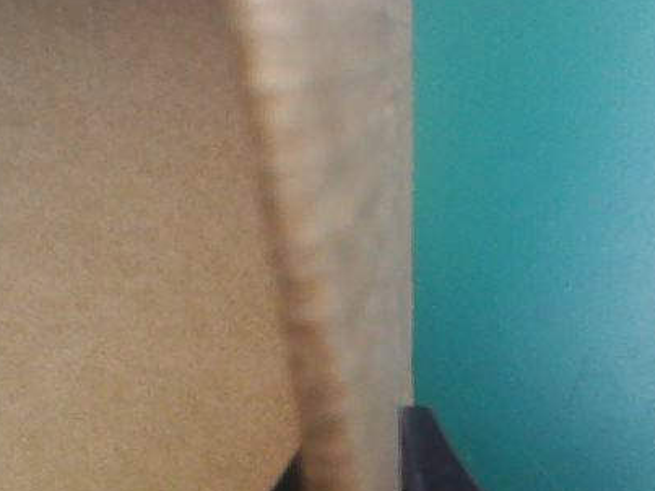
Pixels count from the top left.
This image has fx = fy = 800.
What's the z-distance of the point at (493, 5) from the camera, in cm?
Looks like 48.1 centimetres.
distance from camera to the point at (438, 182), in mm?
Depth: 451 millimetres.
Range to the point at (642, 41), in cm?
Around 43.0 centimetres.
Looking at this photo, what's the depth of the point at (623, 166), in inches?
Looks like 16.0 inches.
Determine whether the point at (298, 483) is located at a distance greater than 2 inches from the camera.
yes
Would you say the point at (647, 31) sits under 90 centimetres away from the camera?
yes
